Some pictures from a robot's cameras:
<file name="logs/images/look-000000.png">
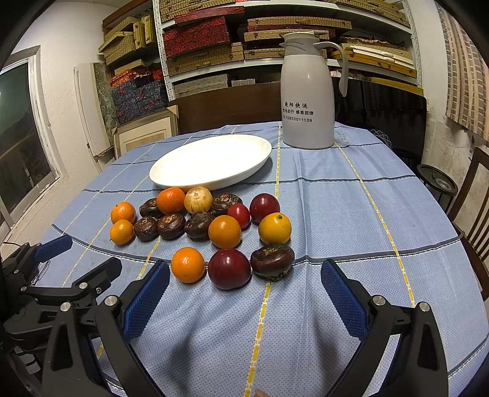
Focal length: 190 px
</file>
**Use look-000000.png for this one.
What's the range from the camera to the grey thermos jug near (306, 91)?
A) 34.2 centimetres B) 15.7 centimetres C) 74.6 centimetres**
A

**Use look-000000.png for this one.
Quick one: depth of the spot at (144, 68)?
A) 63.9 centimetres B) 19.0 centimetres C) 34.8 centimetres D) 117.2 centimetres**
D

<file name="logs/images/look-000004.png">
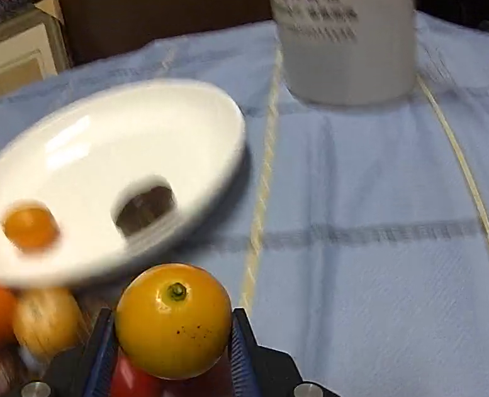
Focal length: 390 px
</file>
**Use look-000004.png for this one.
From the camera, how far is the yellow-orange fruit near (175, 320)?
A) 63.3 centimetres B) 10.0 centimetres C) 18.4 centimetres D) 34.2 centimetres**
B

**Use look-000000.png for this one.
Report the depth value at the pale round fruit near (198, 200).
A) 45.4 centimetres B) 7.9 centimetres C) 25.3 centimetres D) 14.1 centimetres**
C

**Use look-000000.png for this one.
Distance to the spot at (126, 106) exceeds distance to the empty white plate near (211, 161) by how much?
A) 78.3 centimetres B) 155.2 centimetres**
A

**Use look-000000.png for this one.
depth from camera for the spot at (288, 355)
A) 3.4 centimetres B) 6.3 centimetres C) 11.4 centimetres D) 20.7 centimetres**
C

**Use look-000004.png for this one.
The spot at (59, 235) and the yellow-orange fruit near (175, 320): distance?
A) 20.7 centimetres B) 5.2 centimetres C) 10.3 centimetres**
A

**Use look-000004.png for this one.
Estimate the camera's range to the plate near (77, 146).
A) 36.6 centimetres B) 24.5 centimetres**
A

